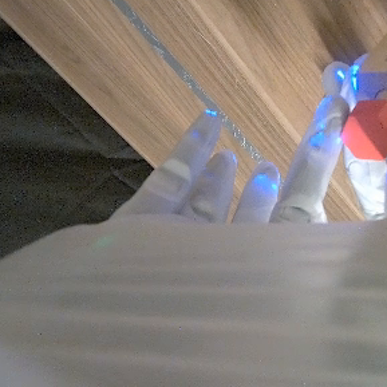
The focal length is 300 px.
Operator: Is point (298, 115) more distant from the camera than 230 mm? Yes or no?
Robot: Yes.
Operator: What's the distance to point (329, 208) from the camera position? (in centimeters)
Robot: About 40 cm.
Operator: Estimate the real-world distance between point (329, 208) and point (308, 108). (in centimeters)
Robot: Around 15 cm, point to point.
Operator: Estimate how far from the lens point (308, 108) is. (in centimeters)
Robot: Maybe 32 cm.
